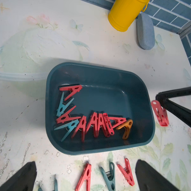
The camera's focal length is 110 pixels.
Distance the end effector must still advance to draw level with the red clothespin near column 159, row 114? It's 8.8 centimeters.
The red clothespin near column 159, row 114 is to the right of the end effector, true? Yes
